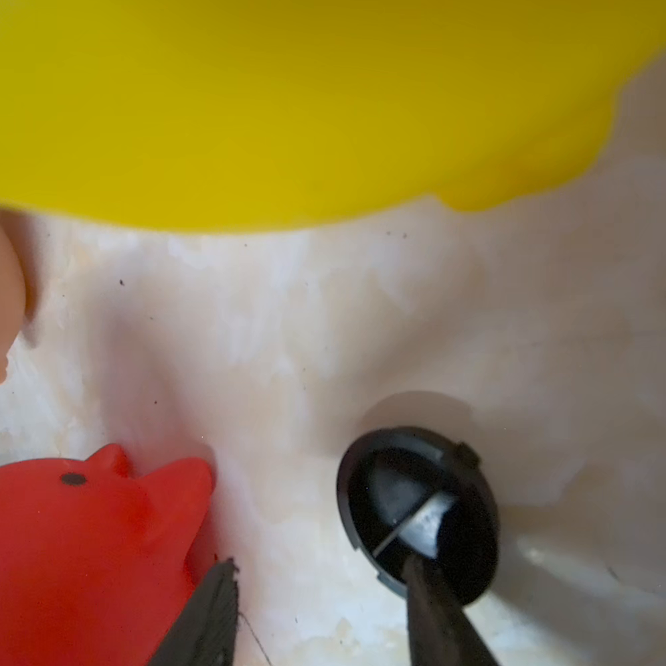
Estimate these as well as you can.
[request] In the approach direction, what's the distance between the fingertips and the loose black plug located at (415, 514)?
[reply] 0.4 inches
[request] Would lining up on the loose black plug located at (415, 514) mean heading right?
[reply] Yep
